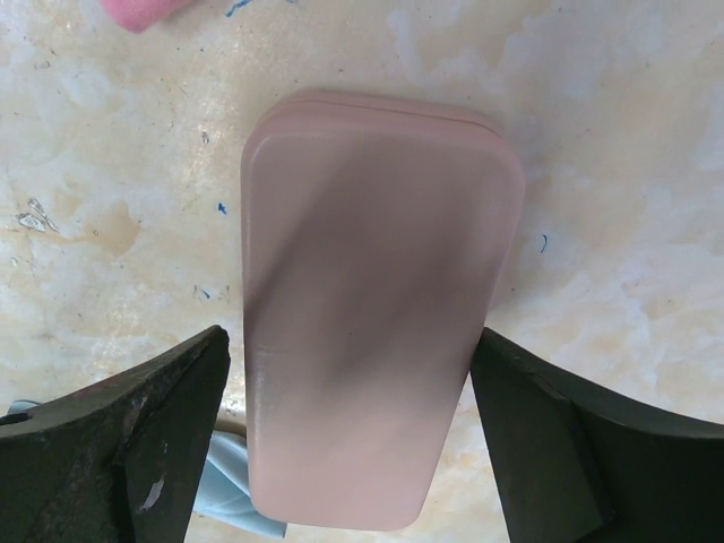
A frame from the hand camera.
Q1. Is the pink cloth located at (134, 16) within 45 mm of the gripper's line of approach?
A) No
B) Yes
A1. A

Q2. my fingertips and the light-blue cloth located at (222, 497), less than 200 mm apart?
A) No
B) Yes
A2. B

Q3. If the hand keeps moving straight where it points, how far until the fingertips are level with the pink cloth located at (134, 16) in millimetres?
A3. 29 mm

